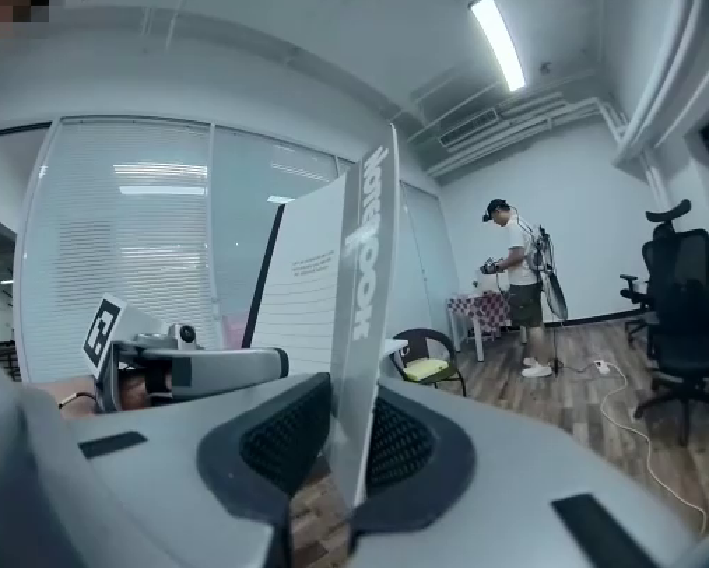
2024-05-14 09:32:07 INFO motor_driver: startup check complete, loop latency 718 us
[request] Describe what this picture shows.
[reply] A gripper holds an upright notebook in an office-like room, while a man wearing a cap and a backpack stands by a table in the background.
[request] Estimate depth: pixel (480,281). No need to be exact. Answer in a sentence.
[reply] Measured from the camera, pixel (480,281) is 2.4 m away.
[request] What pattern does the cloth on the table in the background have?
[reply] A red and white check
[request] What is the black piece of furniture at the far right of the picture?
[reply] It is a black office chair with a headrest.
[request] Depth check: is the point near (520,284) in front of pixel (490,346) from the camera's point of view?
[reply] yes
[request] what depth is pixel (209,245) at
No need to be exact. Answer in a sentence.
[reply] The distance between the lens and pixel (209,245) is 1.0 m.
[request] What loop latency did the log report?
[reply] 718 us
